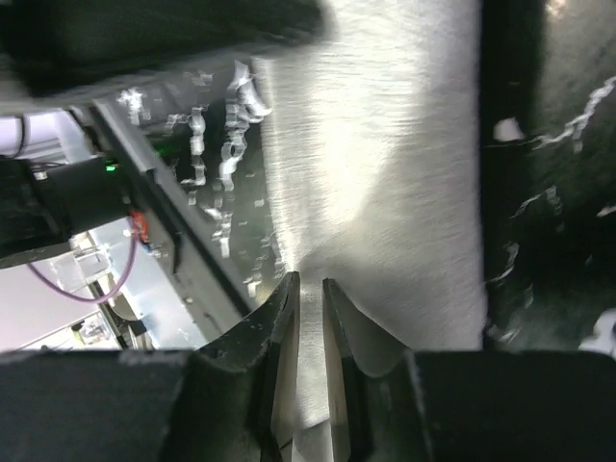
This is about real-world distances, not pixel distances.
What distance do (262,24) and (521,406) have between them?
0.098 metres

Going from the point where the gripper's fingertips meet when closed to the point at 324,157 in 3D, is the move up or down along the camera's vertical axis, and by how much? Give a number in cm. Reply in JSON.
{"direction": "up", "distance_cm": 4.5}

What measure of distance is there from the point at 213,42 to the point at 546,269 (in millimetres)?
105

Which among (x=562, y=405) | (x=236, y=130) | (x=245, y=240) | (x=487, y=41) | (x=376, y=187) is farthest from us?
(x=245, y=240)

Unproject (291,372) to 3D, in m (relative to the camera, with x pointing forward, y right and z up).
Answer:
(0.113, -0.006, -0.041)

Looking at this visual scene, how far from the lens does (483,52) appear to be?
9.0 centimetres

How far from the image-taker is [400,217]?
0.119 m

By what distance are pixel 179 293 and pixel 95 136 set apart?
0.181m

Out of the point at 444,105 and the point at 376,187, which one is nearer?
the point at 444,105

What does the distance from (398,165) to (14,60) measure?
98 millimetres

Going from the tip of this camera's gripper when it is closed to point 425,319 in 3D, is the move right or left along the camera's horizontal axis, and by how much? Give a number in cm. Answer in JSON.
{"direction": "right", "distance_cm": 4.1}

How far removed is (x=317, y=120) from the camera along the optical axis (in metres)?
0.122

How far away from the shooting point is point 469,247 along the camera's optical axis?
0.113 metres

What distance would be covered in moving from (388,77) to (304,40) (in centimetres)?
2.5

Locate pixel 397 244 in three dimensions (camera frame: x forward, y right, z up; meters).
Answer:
(0.124, 0.028, -0.003)

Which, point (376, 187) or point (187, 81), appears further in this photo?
point (187, 81)

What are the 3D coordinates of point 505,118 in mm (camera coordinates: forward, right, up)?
(92, 48, 29)

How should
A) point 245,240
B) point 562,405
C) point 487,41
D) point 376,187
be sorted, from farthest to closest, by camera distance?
point 245,240 > point 376,187 > point 487,41 > point 562,405

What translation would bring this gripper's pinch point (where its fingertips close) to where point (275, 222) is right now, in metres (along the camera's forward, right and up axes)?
(0.049, -0.017, 0.026)

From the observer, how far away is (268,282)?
0.767 feet

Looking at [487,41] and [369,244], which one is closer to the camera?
[487,41]

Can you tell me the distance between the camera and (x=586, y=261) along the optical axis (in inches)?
3.59

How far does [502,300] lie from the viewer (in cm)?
11.3

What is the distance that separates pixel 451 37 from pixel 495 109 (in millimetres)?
21

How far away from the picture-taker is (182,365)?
3.3cm

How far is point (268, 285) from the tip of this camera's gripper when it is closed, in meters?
0.091

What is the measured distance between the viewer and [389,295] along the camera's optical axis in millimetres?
133
